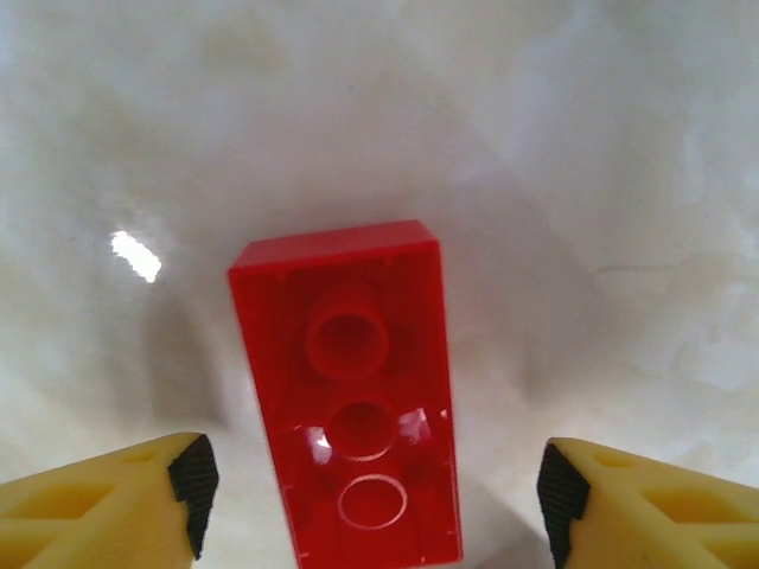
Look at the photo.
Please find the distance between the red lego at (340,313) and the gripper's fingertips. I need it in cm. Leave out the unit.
3.7
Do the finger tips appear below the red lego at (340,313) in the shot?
yes
